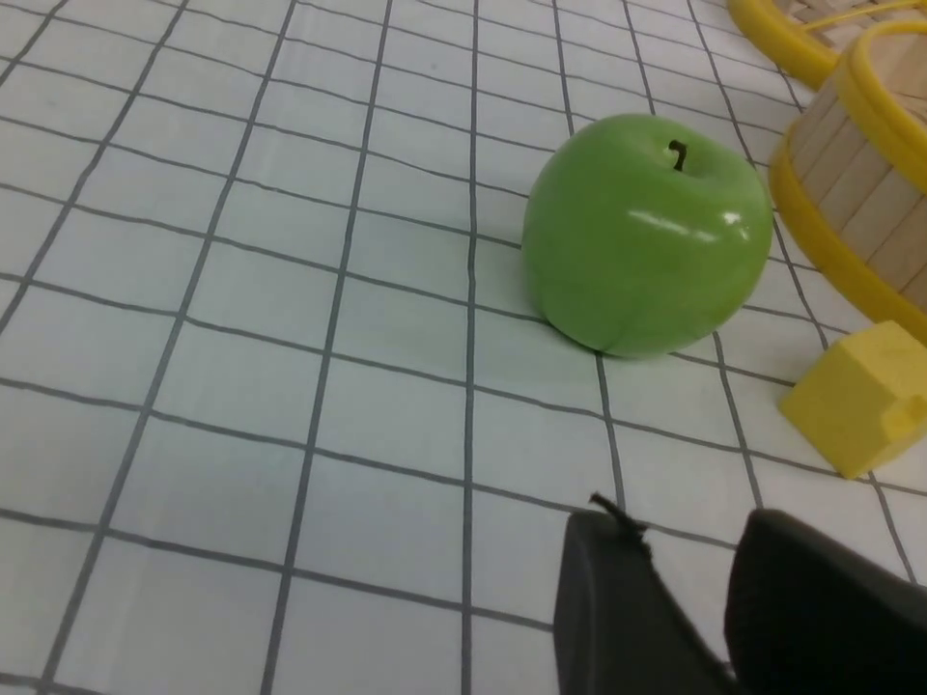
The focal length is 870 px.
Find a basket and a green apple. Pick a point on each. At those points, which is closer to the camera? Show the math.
Basket: at (863, 160), depth ≈ 36.3 cm
Green apple: at (649, 206), depth ≈ 27.0 cm
Compare the depths: 27.0 < 36.3
Closer: green apple
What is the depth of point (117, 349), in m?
0.265
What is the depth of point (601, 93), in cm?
47.0
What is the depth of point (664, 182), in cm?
27.1
